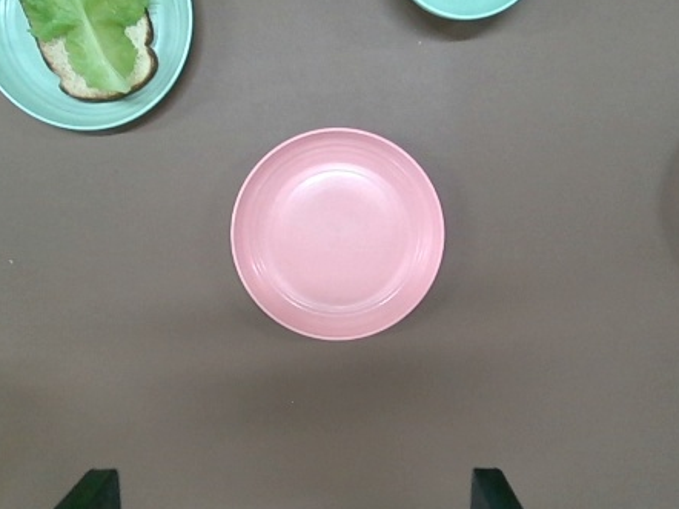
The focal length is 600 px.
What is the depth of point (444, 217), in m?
0.572
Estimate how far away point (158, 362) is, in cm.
59.2
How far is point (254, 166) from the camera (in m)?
0.566
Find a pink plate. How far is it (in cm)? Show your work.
Position in the image: (340, 231)
Edges: (231, 234), (444, 234)
Size in pixels = 444 - 231 = 213 px
Physical size ≈ 19.7 cm
Depth = focal length × physical size / size in pixels = 600 × 19.7 / 213 = 55.5 cm
